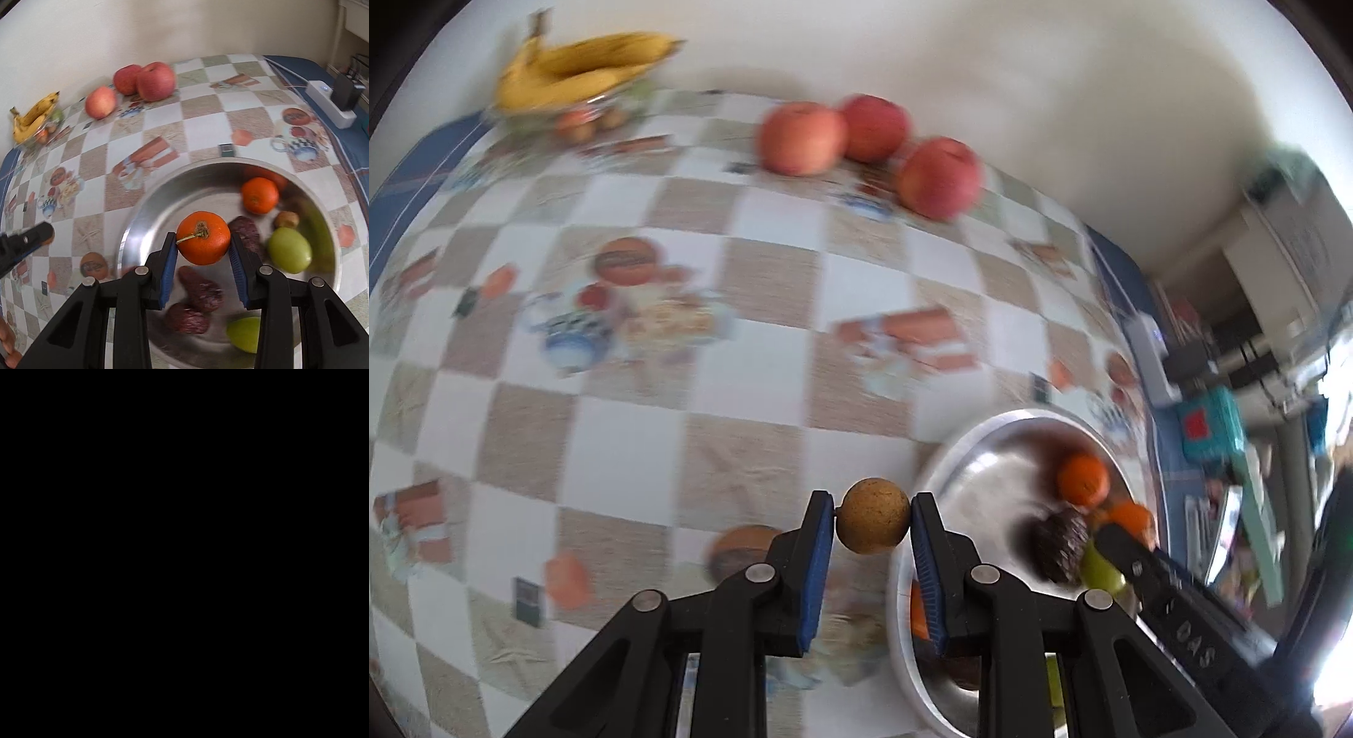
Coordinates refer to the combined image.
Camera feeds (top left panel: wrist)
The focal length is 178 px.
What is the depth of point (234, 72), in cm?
33.0
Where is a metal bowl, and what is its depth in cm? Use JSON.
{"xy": [156, 201], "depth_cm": 19.7}
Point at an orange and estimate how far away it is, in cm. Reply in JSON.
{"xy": [203, 242], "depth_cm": 10.3}
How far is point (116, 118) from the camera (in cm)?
30.6
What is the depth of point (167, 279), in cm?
7.7
